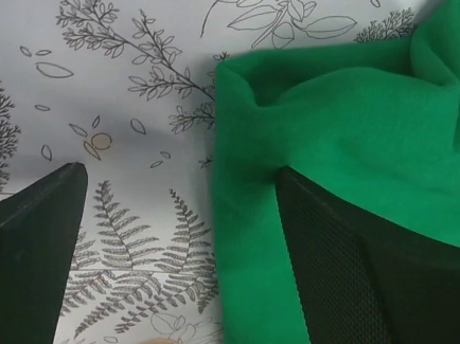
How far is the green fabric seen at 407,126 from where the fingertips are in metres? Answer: 0.082
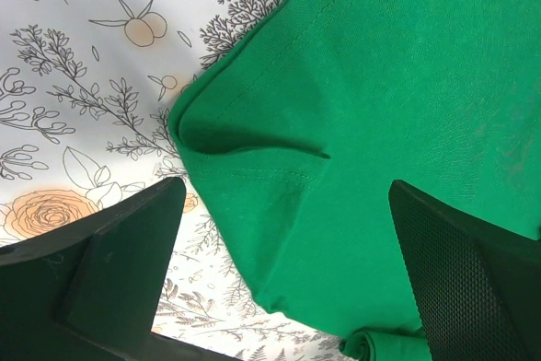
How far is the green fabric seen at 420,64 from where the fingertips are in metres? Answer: 0.091
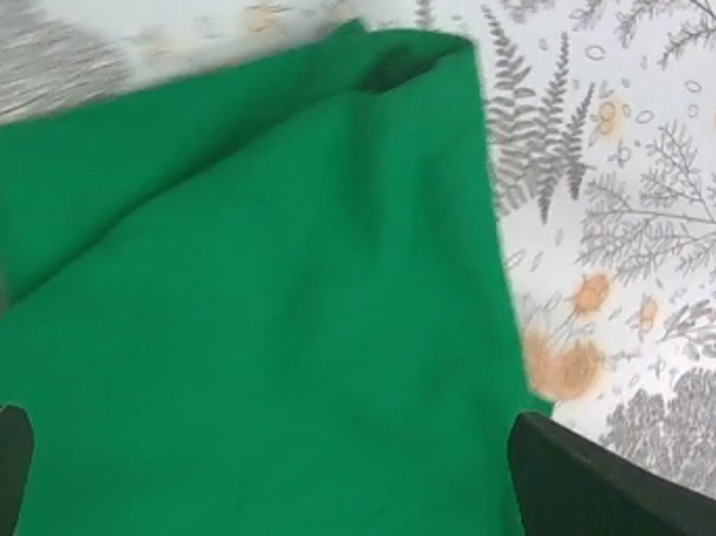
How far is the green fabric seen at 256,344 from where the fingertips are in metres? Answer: 0.131
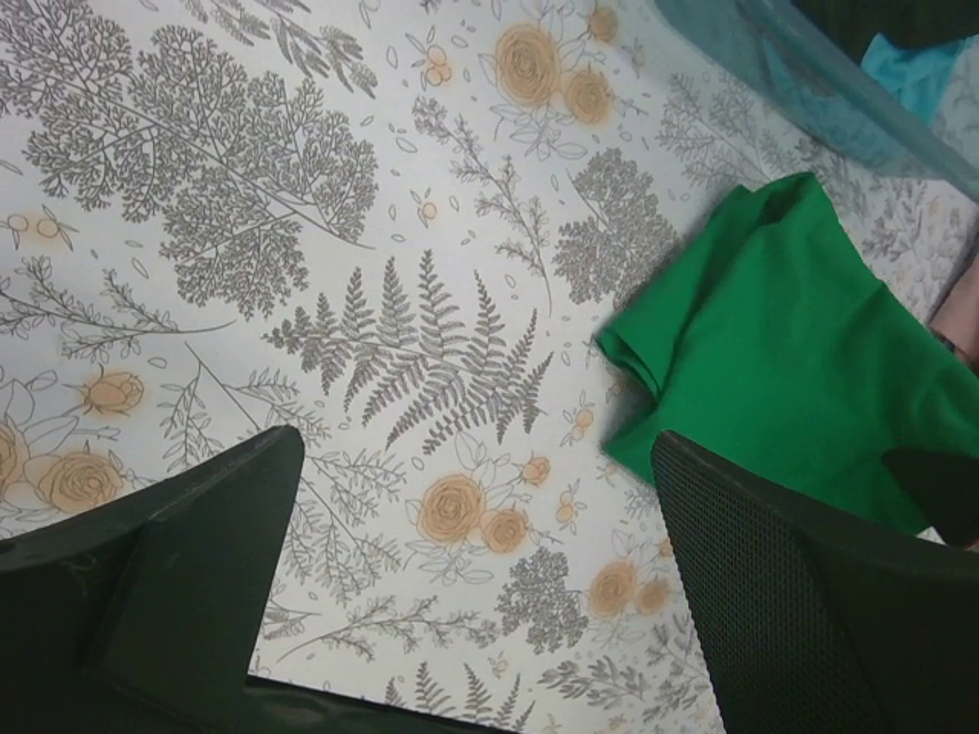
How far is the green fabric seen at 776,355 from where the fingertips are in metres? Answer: 0.321
